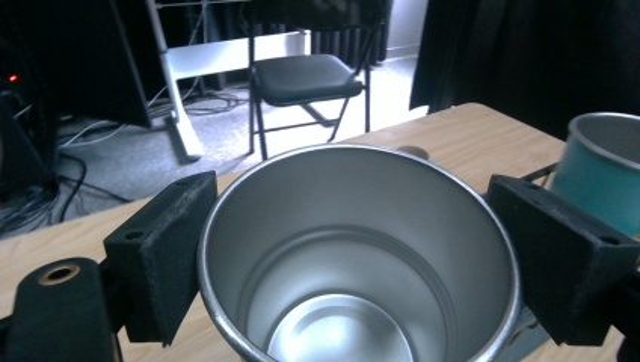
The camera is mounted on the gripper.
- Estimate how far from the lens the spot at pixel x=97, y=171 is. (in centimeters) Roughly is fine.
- ~145 cm.
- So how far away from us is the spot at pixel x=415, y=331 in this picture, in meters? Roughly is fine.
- ~0.10 m.
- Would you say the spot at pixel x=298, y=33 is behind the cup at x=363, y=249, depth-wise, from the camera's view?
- Yes.
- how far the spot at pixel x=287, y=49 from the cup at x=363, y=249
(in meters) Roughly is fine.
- ~1.91 m.
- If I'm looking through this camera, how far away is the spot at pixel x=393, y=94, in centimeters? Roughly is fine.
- ~215 cm.
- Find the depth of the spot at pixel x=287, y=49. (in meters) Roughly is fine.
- ~1.85 m.
